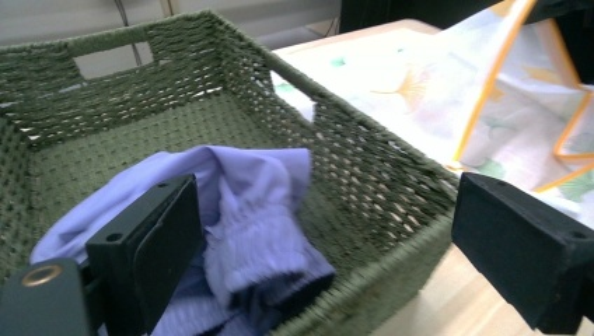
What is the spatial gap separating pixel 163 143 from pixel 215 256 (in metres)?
0.23

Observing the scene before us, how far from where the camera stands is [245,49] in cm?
33.5

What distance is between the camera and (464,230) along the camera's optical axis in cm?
9.1

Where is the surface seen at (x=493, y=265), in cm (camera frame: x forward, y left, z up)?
(7.9, -5.1, -2.5)

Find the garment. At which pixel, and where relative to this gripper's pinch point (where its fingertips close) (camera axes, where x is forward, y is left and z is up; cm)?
[259, 210], offset (5.0, 3.0, -1.5)

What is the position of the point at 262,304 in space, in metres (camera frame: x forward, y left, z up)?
(0.189, 0.022, -0.085)

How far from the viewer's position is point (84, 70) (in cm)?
119.9

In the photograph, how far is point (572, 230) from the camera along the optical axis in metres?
0.06

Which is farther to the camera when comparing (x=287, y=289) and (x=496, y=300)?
(x=496, y=300)

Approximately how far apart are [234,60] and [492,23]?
11.22 inches

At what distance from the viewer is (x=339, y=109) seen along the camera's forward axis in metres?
0.23

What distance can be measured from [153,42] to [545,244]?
41.1 centimetres

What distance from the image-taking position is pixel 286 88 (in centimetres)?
47.8

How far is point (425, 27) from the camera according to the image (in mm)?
661

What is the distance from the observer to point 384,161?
21.5cm

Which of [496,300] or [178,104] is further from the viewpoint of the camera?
[178,104]

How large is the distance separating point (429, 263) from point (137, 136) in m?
0.35

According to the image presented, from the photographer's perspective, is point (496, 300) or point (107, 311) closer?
point (107, 311)
